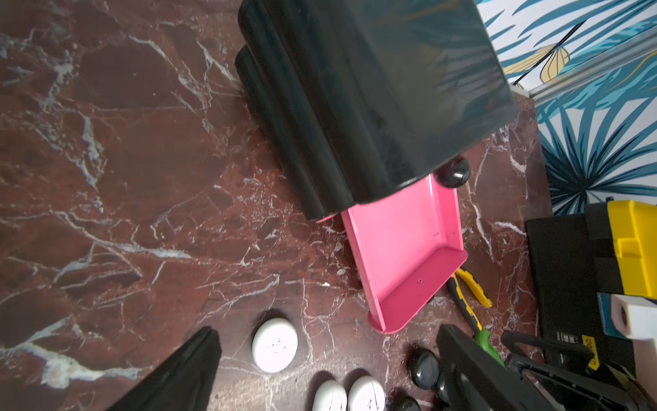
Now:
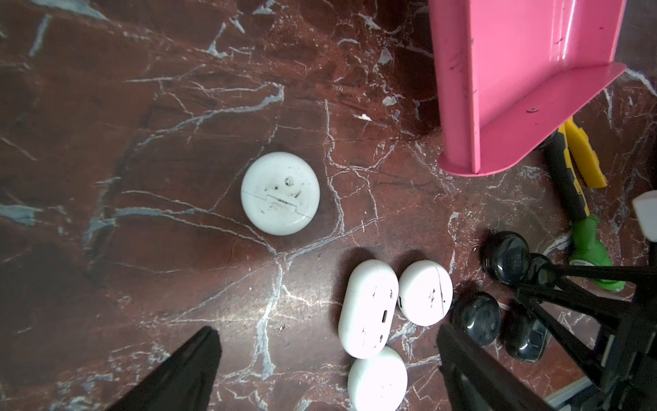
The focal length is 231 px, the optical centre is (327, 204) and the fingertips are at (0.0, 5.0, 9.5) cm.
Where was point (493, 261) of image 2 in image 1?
[413, 372]
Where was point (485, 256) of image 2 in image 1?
[409, 368]
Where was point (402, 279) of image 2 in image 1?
[349, 394]
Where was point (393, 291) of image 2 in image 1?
[342, 405]
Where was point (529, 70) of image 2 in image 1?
[416, 254]
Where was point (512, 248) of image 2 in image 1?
[424, 363]
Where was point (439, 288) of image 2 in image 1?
[374, 398]
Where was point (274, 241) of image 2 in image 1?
[269, 374]
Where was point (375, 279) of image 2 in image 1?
[330, 396]
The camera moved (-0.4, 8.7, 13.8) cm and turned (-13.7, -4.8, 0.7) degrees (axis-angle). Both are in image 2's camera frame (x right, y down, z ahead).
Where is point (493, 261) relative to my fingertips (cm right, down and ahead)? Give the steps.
Match in image 1: (413, 372)
Lens distortion: small
Without the rotation = (413, 372) rotated by (13.7, 4.8, -0.7) degrees = (425, 302)
Shift in x = 425 - 493 = -68 px
Pixels from centre = 425 - 327 = 98 px
Depth = (focal length × move right - pixels from centre × move ahead) / shift = (231 × (-0.4) - 98 × 13.8) / (-68) = (-92.4 - 1352.4) / (-68) = -1444.8 / (-68) = 21.2 cm
Right of the camera ≈ 15.2 cm
Down from the camera ≈ 4.9 cm
Offset = (right, down, depth) - fingertips = (15.2, 4.9, 21.2) - (0.0, 5.0, 9.5) = (15.2, -0.1, 11.7) cm
Between the fingers? no
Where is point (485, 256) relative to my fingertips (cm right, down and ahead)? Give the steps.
Match in image 1: (409, 368)
Lens distortion: small
Without the rotation = (409, 368) rotated by (13.7, 4.8, -0.7) degrees = (421, 298)
Shift in x = 421 - 485 = -64 px
Pixels from centre = 421 - 327 = 94 px
Depth = (focal length × move right - pixels from centre × move ahead) / shift = (231 × (-0.4) - 94 × 13.8) / (-64) = (-92.4 - 1297.2) / (-64) = -1389.6 / (-64) = 21.7 cm
Right of the camera ≈ 14.8 cm
Down from the camera ≈ 4.6 cm
Offset = (right, down, depth) - fingertips = (14.8, 4.6, 21.7) - (0.0, 5.0, 9.5) = (14.8, -0.4, 12.2) cm
Between the fingers? no
